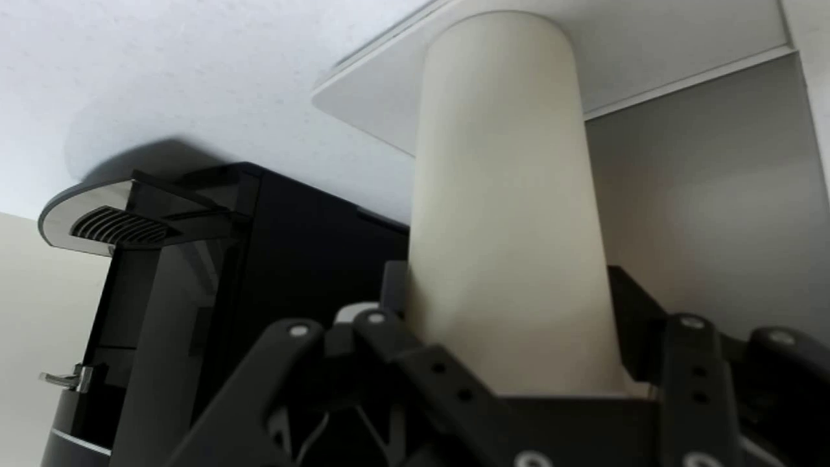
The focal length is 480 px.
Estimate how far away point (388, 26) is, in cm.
21.3
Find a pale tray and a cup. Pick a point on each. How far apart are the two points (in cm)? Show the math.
Pale tray: pixel (674, 55), depth ≈ 18.7 cm
Cup: pixel (505, 181), depth ≈ 14.8 cm
Difference in the image plane ≈ 9.2 cm
Depth difference = 18.7 − 14.8 = 3.9 cm
Total distance = √(difference in the image plane² + depth difference²) = √(9.2² + 3.9²) = 10.0 cm
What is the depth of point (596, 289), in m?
0.141
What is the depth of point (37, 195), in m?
0.464
